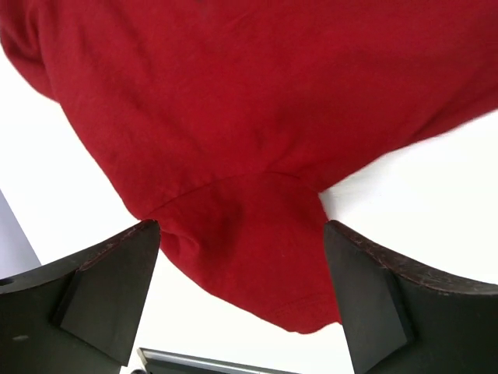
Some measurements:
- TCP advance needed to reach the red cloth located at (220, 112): 0.10 m
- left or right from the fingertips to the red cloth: left
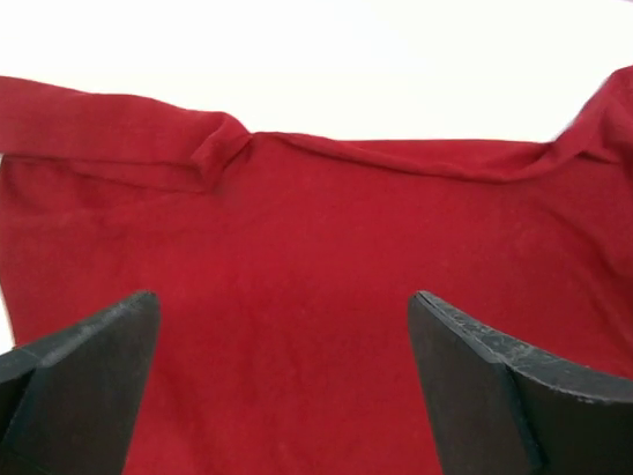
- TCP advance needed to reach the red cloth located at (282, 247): 0.13 m
